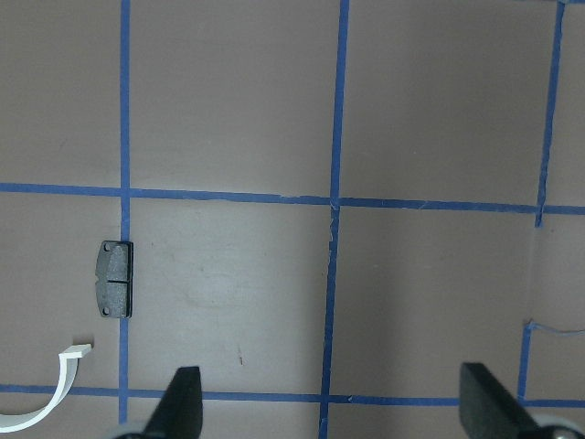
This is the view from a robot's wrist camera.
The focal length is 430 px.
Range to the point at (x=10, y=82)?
About 46.4cm.

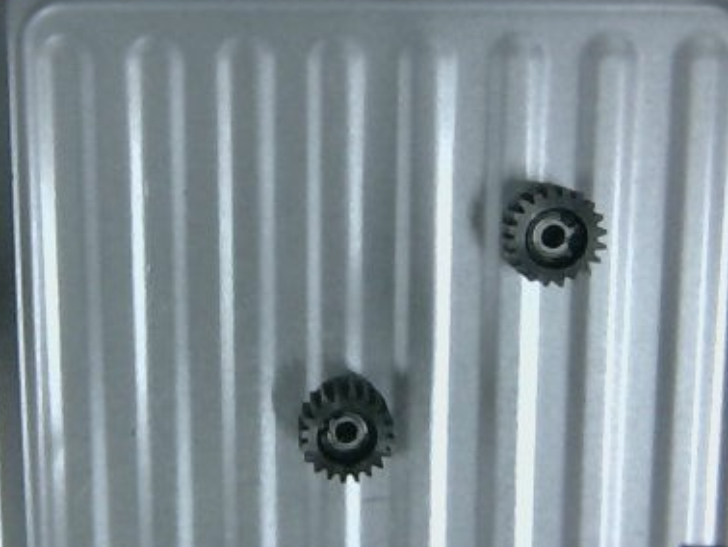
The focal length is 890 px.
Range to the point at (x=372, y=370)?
About 20.9cm.

